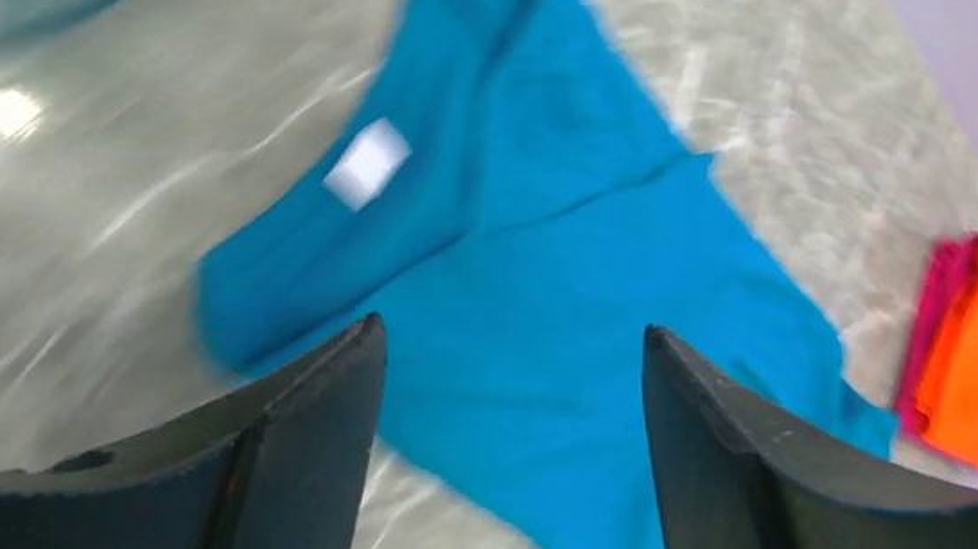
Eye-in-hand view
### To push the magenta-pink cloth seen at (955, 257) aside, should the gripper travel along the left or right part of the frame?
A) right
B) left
A

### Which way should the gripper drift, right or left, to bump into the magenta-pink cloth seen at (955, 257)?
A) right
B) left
A

